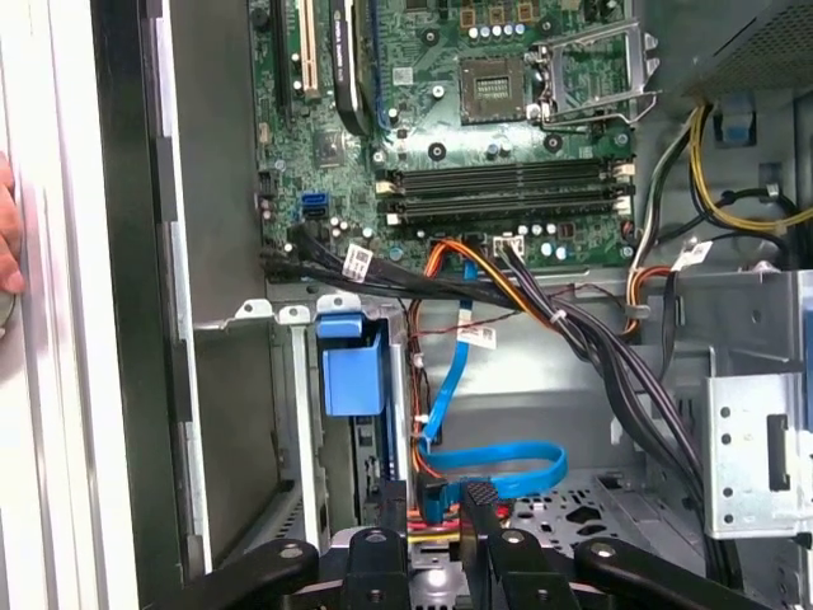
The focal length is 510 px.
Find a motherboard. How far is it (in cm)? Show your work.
Pixel: (408, 134)
Endpoints: (257, 134), (633, 134)
Span in the image = 633 - 257 = 376 px
True span ≈ 24.9 cm
Depth = focal length × true span / span in the image = 510 × 24.9 / 376 = 33.8 cm
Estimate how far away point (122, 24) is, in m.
0.18
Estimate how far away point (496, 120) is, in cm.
33.0
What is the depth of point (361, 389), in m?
0.20
